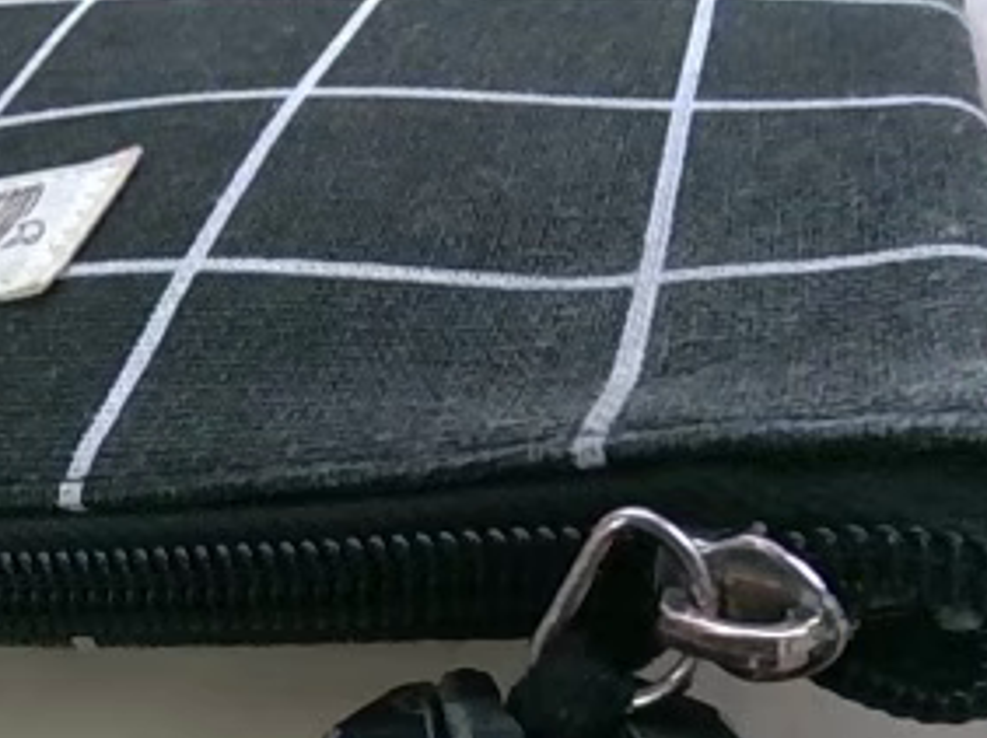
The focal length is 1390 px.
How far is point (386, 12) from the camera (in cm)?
15.8
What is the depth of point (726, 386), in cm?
9.7
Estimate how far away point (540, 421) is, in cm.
9.8
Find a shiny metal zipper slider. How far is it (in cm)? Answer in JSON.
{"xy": [750, 610], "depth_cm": 8.7}
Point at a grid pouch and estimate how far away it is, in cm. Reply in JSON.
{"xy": [463, 274], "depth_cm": 11.7}
